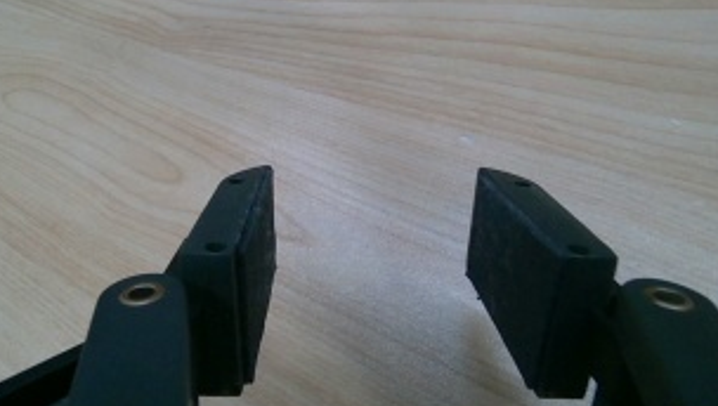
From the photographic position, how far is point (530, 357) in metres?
0.080

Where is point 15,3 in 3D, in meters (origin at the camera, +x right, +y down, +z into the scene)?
(-0.170, -0.099, 0.241)

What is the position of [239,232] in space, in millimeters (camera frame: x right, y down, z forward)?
(-18, 4, 77)

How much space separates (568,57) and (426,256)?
82mm

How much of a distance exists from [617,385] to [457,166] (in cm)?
8.3

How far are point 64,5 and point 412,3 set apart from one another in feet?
0.539

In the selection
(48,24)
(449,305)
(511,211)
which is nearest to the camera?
(511,211)

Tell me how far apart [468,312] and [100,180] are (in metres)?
0.121

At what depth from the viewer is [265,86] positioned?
0.175 meters

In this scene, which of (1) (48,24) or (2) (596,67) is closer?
(2) (596,67)

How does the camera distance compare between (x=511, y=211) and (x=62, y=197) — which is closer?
(x=511, y=211)

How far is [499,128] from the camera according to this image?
149 millimetres

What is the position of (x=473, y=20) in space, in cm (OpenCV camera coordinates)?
(3.9, -6.3, 17.8)

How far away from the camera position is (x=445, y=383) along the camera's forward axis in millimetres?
111

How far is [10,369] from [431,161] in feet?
0.399

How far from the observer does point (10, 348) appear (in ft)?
0.431

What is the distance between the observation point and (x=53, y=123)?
0.182m

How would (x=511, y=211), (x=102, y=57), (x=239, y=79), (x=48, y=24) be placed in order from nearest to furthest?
(x=511, y=211) < (x=239, y=79) < (x=102, y=57) < (x=48, y=24)

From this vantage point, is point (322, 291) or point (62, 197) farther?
point (62, 197)

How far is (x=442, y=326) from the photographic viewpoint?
119mm

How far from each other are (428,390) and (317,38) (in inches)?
5.05

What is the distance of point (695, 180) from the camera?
0.130 meters

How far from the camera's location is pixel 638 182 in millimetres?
132
